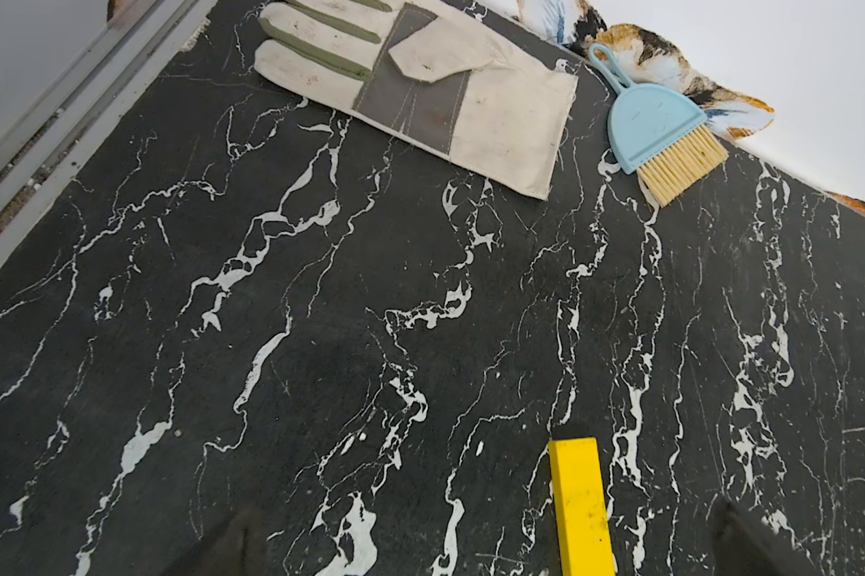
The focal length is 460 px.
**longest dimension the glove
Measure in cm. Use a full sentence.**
The object referred to as the glove is roughly 24.3 cm long.

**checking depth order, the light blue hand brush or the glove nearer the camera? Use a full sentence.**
Between the light blue hand brush and the glove, the one that comes first in depth is the glove.

